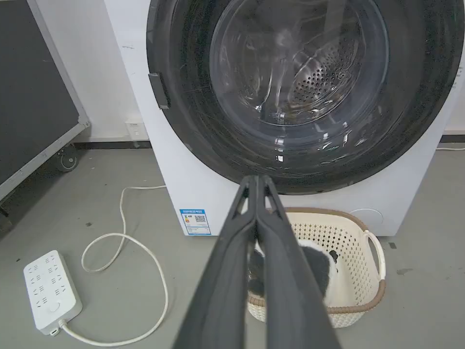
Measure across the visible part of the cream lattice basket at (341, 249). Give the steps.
Physical size ≈ 23.7 cm
Edges: (325, 209), (367, 310)
Size in pixels = √((367 − 325)² + (310 − 209)²) = 109 px
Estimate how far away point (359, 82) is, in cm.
44.4
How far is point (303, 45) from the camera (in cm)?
41.7
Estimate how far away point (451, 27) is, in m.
0.316
